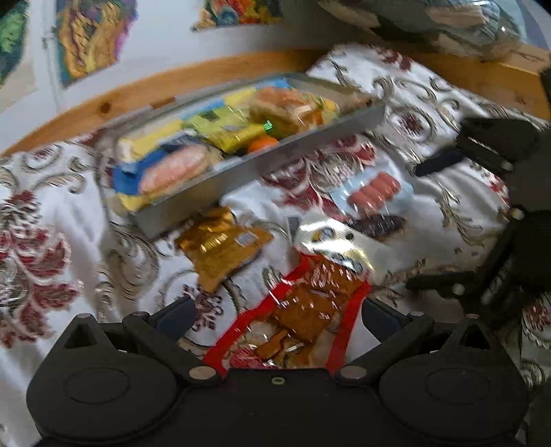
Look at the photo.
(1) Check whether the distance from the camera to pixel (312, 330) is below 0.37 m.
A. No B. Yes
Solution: B
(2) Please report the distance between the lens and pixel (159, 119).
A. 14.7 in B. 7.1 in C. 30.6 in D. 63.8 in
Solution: A
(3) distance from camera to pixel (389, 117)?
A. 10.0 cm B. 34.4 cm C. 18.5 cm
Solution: B
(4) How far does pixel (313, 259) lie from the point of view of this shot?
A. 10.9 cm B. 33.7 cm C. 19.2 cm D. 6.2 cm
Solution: C
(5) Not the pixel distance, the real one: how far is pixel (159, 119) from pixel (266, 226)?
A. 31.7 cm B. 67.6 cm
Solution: A
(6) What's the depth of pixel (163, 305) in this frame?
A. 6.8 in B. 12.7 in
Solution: A
